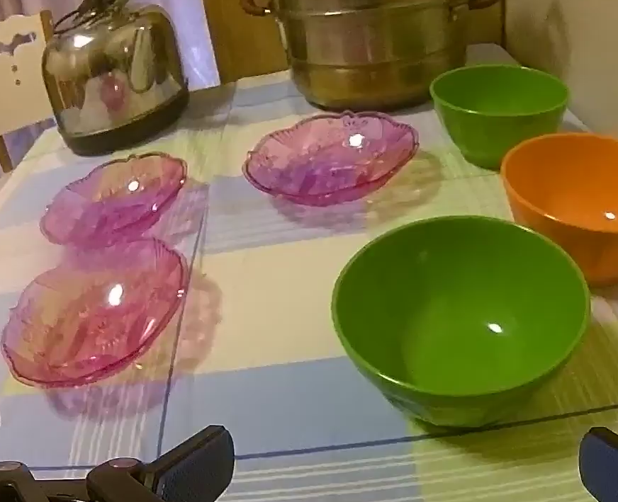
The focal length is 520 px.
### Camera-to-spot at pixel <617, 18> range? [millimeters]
about 468 millimetres

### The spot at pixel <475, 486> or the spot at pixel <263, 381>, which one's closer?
the spot at pixel <475, 486>

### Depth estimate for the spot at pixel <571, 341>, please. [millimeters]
about 239 millimetres

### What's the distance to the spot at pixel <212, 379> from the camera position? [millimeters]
about 379 millimetres

